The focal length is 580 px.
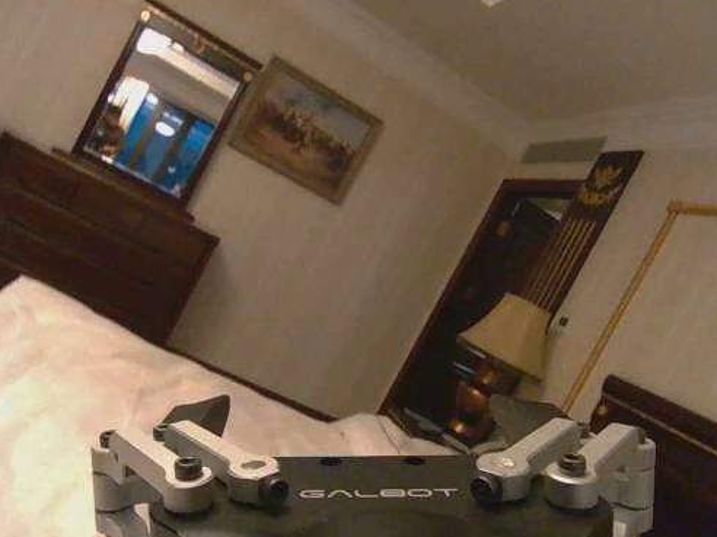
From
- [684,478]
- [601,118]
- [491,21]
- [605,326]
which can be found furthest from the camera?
[601,118]

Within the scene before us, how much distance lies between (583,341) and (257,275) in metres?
1.91

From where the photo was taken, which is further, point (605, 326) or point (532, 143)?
point (532, 143)

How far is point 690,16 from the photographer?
2.18 meters

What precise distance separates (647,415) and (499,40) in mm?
1957

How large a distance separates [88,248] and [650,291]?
8.471 feet

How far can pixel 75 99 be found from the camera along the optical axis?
308.5 cm

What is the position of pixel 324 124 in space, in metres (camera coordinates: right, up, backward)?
(-0.211, 0.878, -3.517)

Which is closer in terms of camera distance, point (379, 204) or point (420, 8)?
point (420, 8)

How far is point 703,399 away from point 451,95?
239.7 centimetres

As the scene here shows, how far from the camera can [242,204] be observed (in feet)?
11.33

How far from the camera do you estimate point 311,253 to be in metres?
3.63

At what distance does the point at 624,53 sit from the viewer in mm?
2604

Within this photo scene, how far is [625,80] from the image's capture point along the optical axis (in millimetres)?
2805

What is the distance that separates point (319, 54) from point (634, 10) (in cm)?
175.9

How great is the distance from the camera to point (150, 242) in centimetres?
288.4

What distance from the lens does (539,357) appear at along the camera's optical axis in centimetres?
262.4

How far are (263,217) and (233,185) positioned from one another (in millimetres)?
259

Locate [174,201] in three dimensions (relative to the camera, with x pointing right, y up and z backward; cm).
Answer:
(-107.4, 38.9, -330.8)

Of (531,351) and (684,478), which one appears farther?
(531,351)

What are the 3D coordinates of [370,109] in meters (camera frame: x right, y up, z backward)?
(0.074, 0.983, -3.587)

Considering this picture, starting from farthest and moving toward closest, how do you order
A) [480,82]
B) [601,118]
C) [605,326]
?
[480,82]
[601,118]
[605,326]

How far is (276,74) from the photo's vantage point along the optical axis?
3.38 meters
